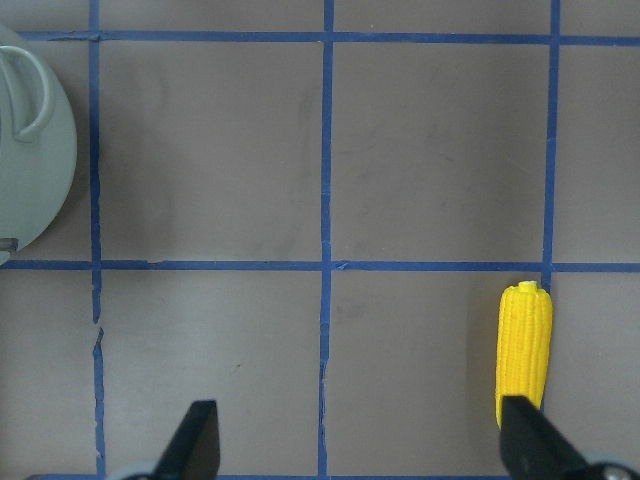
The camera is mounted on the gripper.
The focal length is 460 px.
Prompt: Distance of the corn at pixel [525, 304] from the gripper fingertips? A rough figure will do. Answer in a sentence.
Response: From the fingertips, the distance to the corn comes to 0.35 metres.

